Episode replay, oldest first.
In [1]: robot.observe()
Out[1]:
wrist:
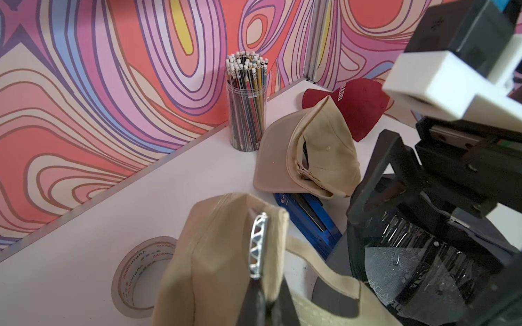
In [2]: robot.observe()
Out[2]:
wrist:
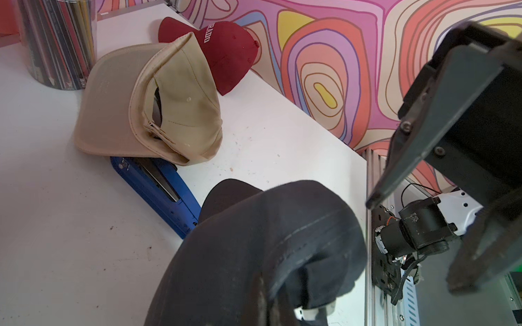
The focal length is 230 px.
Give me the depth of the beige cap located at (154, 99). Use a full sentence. The beige cap located at (154, 99) sits 37.8 cm from the camera.
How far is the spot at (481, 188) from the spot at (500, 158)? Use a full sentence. A straight line from the spot at (481, 188) to the spot at (500, 158) would be 1.8 cm long.
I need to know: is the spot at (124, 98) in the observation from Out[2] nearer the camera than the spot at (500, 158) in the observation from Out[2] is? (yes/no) no
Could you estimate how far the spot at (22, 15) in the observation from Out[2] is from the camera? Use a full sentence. The spot at (22, 15) in the observation from Out[2] appears at a camera distance of 28.5 cm.
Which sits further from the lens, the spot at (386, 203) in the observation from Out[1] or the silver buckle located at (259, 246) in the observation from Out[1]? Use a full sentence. Measured from the camera, the farther of the silver buckle located at (259, 246) in the observation from Out[1] and the spot at (386, 203) in the observation from Out[1] is the spot at (386, 203) in the observation from Out[1].
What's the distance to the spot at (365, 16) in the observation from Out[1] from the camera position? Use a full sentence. From where the picture was taken, the spot at (365, 16) in the observation from Out[1] is about 63.9 cm away.
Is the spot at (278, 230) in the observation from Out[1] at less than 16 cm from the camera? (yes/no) yes
